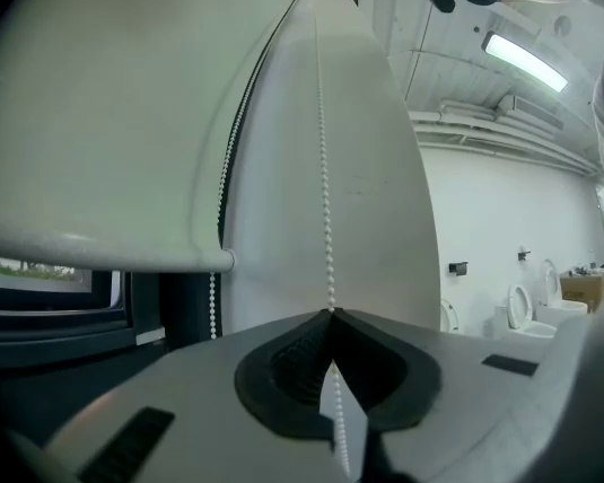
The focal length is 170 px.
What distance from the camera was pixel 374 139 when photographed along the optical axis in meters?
0.159

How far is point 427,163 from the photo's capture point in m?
1.504

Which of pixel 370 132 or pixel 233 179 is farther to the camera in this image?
pixel 233 179

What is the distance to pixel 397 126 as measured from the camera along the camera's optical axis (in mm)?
153

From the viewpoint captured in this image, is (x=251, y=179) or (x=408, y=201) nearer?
(x=408, y=201)

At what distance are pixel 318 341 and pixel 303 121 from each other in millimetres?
227

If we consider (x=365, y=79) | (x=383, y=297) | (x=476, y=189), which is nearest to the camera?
(x=383, y=297)

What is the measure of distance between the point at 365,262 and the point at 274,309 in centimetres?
9.8

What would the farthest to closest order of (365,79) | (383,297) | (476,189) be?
1. (476,189)
2. (365,79)
3. (383,297)

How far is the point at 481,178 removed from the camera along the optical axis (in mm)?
1304

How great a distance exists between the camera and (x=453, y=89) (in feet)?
3.033

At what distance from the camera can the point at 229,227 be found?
0.189m

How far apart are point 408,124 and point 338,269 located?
0.186 metres

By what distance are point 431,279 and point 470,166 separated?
2.445 meters

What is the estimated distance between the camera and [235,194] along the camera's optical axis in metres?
0.193

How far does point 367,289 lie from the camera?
0.471 ft

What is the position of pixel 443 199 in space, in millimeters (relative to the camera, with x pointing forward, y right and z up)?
(1420, 1500, 442)

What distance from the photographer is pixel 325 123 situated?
6.93 inches

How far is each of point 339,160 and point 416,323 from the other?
7.06 inches

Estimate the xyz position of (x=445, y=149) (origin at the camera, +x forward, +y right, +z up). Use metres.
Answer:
(1.456, 1.712, 1.114)

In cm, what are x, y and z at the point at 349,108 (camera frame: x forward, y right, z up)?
(17.1, 5.5, 16.5)

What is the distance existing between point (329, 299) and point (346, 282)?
22 millimetres
